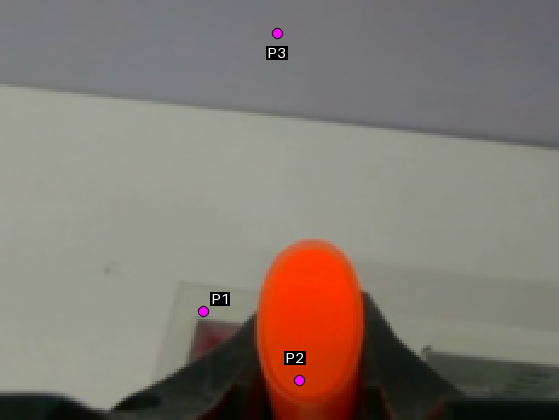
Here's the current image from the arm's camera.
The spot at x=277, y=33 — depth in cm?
The spot at x=277, y=33 sits 37.2 centimetres from the camera.
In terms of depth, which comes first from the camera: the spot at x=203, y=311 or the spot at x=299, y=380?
Looking at the spot at x=203, y=311 and the spot at x=299, y=380, what sits nearer the lens is the spot at x=299, y=380.
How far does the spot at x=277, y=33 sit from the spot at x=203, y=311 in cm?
In the real scene, the spot at x=203, y=311 and the spot at x=277, y=33 are separated by 22.3 centimetres, point to point.
